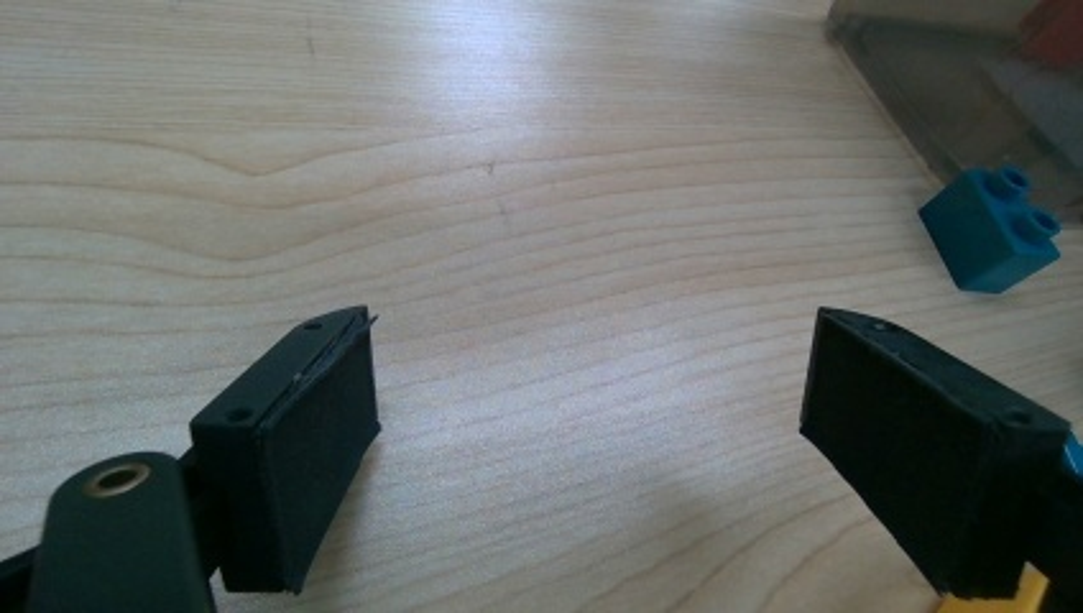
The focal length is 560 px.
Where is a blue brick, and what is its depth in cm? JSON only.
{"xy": [994, 231], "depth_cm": 15.4}
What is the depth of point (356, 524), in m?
0.10
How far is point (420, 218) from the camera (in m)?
0.13
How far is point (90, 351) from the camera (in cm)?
10.1
